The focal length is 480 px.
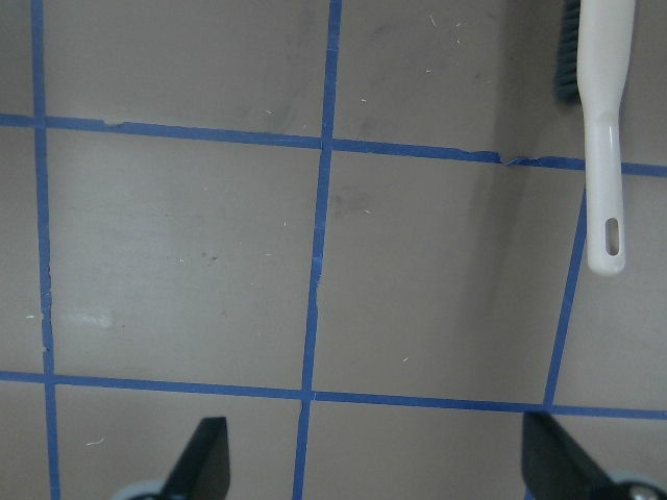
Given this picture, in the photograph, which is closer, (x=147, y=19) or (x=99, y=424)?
(x=147, y=19)

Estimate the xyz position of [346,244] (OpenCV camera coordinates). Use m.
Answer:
(0.011, -0.007, 0.438)

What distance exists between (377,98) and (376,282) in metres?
0.163

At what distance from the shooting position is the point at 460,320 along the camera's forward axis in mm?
456

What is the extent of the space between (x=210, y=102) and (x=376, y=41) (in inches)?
5.86

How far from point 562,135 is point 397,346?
240mm

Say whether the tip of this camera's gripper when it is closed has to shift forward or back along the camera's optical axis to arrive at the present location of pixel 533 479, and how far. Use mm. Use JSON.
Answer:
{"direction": "back", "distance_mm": 24}

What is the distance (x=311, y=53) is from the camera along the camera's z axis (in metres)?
0.402

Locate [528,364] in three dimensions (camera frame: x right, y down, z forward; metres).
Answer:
(0.188, 0.109, 0.467)

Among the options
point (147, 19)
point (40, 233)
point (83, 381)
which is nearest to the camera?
point (147, 19)

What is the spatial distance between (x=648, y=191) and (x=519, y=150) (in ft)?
0.413

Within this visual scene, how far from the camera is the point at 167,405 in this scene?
469 mm

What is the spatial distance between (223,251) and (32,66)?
219mm

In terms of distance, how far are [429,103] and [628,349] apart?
12.02 inches

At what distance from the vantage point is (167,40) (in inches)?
15.65

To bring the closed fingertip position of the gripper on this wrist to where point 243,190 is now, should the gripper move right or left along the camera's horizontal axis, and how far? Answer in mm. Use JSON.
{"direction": "left", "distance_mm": 93}

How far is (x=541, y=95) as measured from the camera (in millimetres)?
414

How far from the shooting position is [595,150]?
0.360 meters

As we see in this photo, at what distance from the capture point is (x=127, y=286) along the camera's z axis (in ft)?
1.451

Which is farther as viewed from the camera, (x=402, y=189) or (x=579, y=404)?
(x=579, y=404)

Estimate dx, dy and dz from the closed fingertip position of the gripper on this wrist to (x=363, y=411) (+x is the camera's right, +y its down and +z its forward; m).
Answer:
(0.016, 0.100, 0.315)

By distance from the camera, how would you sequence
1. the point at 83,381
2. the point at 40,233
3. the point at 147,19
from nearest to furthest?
the point at 147,19 → the point at 40,233 → the point at 83,381

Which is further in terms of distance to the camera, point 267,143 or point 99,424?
point 99,424

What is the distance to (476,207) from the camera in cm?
43.4

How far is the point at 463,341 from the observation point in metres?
0.461

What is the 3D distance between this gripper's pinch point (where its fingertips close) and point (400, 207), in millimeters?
292

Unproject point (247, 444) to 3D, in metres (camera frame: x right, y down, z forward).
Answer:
(-0.087, 0.191, 0.480)
